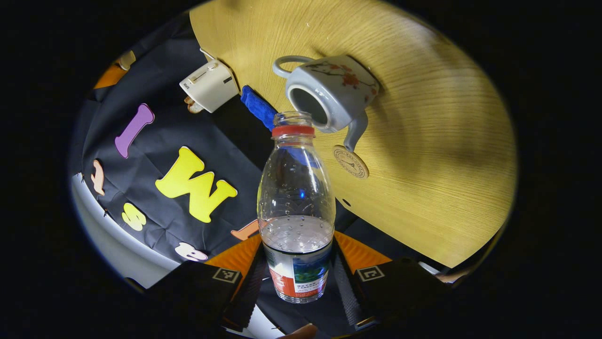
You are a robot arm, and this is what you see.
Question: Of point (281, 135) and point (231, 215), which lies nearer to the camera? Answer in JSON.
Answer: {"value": "point (281, 135)"}

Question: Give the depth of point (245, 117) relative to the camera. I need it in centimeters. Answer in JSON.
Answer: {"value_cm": 56.0}

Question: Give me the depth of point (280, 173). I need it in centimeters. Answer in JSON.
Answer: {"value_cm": 9.5}

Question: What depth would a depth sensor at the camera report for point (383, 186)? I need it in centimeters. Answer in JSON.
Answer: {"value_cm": 23.4}

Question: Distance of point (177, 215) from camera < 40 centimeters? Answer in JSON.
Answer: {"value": false}

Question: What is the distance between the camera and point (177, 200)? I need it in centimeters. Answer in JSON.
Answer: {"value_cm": 55.8}

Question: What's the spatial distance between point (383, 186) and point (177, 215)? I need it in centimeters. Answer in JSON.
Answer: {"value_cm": 92.7}

